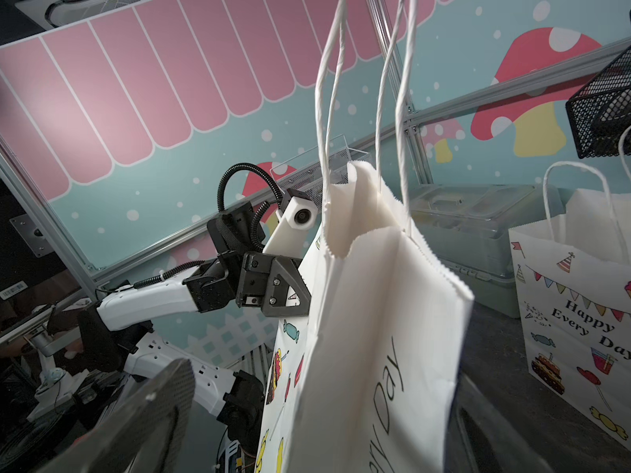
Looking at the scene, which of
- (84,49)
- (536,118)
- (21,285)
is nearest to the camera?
(536,118)

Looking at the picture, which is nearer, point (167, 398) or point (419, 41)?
point (167, 398)

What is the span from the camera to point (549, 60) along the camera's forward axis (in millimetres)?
488

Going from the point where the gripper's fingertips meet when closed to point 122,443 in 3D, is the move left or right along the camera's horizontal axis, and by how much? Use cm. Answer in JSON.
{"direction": "left", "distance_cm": 4.8}

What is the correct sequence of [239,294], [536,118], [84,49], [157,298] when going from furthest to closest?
[84,49], [536,118], [157,298], [239,294]

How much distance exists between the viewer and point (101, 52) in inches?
24.28

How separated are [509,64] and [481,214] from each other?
0.989ft

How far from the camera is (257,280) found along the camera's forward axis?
0.327 m

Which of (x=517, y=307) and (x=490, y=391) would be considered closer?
(x=490, y=391)

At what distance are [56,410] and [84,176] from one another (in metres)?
0.969

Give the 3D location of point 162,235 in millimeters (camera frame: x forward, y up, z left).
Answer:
(729, 3, 423)

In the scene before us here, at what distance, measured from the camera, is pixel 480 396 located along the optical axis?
0.077 meters

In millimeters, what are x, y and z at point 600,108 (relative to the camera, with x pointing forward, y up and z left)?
(331, 150, -360)

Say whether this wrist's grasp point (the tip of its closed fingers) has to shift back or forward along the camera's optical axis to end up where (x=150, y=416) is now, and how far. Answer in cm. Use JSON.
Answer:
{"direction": "back", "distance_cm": 2.0}

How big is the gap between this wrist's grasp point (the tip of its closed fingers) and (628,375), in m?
0.426

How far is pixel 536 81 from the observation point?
19.62 inches

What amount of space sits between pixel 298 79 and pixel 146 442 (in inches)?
32.85

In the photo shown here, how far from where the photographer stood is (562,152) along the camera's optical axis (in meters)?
0.539

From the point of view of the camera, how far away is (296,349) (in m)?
0.279

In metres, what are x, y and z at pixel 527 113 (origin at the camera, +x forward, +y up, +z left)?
(0.564, 0.248, -0.457)

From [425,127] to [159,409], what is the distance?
0.934 m

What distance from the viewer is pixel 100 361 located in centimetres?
47.0

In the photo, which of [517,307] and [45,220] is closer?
[517,307]

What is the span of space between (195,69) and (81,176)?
0.380 meters

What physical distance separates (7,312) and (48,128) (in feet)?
1.466

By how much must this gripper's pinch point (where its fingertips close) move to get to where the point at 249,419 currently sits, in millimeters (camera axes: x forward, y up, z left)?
(411, -273, 126)

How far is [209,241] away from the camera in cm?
76.3
